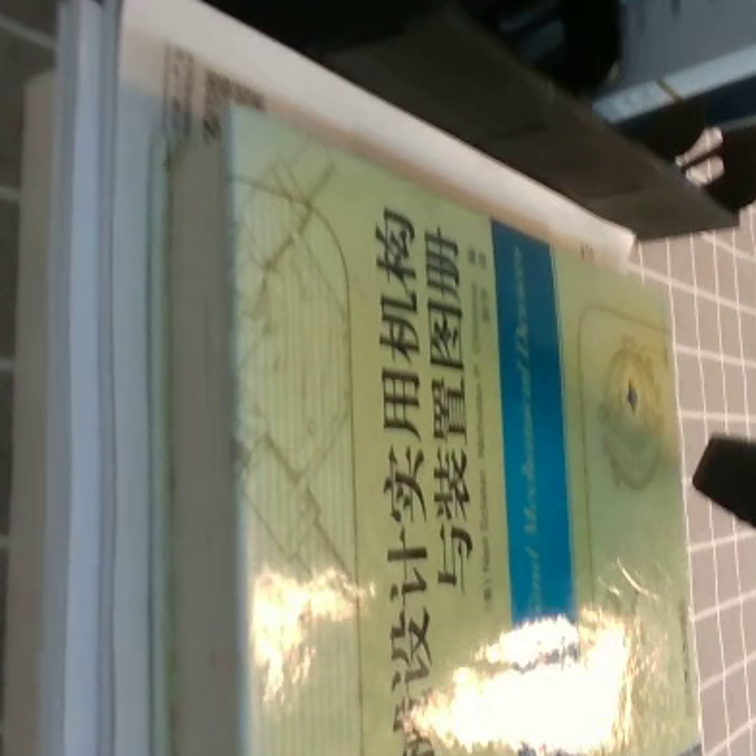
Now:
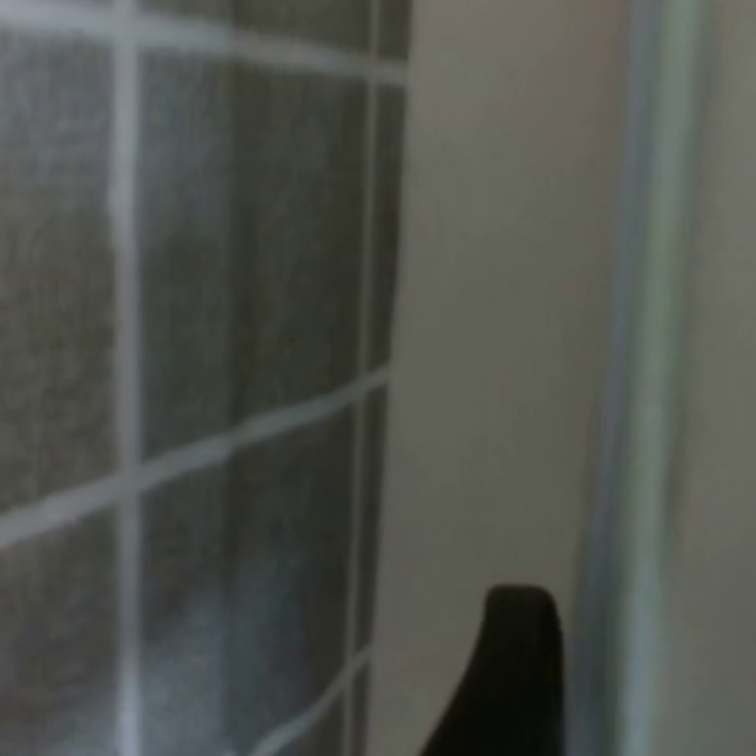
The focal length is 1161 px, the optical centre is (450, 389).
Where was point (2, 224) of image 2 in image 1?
out of view
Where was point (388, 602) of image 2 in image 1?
[13, 713]
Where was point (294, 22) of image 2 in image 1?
out of view
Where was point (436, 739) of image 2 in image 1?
on the gripper
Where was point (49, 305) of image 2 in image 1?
out of view
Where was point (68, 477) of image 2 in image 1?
out of view
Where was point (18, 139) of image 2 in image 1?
out of view
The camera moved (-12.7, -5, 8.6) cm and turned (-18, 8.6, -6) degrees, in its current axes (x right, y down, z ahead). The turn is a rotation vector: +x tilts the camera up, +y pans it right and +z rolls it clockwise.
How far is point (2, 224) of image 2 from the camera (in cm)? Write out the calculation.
In image 1: out of view, so can't triangulate
Estimated depth ≈ 8.7 cm
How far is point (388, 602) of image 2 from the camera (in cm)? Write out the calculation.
In image 1: (13, 713)
Lens distortion: small
Corrected for the turn = (13, 713) rotated by (18, -8.6, 6) degrees = (-196, 291)
Disparity in x = -196 − 388 = -584 px
Pixels from centre = -196 − 450 = -646 px
Depth = (focal length × move right − pixels from centre × move ahead) / disparity = (1161 × (-12.7) − (-646) × 8.6) / (-584) = (-14744.7 − (-5555.6)) / (-584) = -9189.1 / (-584) = 15.7 cm
